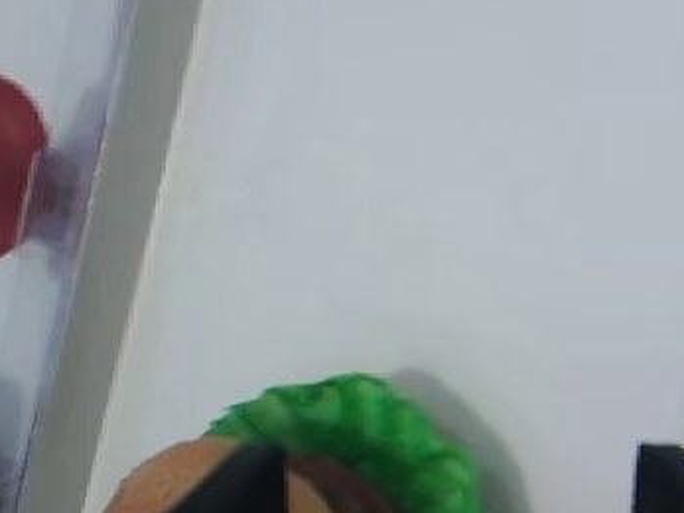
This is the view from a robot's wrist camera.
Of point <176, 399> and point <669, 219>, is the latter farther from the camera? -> no
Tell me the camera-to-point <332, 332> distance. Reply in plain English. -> That's 13.2 inches.
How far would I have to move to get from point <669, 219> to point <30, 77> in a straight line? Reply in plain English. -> Roughly 11.0 inches in a straight line.
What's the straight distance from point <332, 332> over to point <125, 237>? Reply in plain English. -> Around 3.7 inches, point to point.
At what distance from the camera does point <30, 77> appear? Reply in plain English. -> It's roughly 16.9 inches from the lens.
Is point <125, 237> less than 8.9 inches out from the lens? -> no
